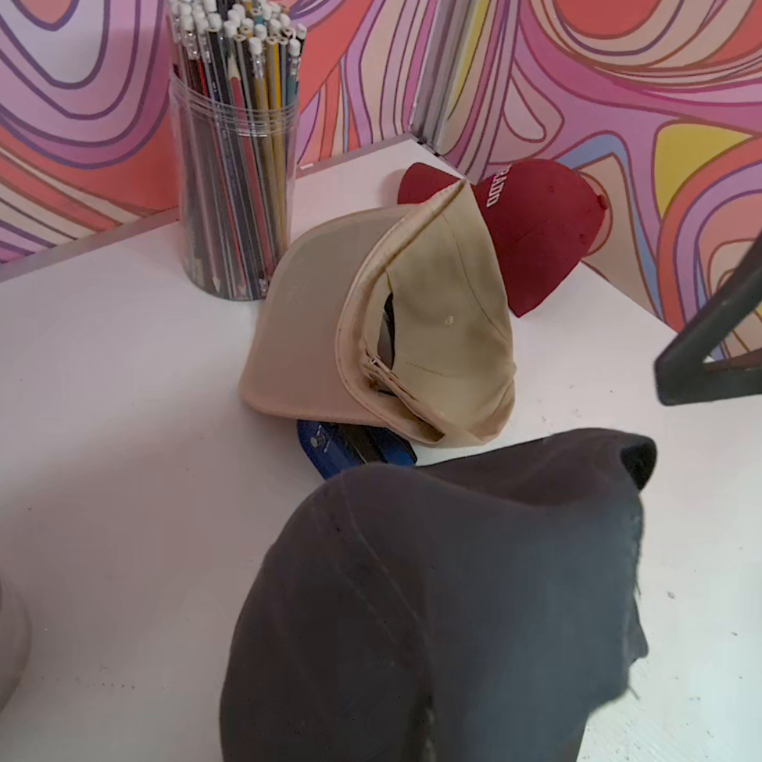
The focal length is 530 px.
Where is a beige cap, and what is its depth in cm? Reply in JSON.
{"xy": [414, 255], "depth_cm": 40.7}
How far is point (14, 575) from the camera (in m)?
0.287
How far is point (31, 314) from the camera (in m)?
0.383
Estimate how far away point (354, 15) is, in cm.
55.5
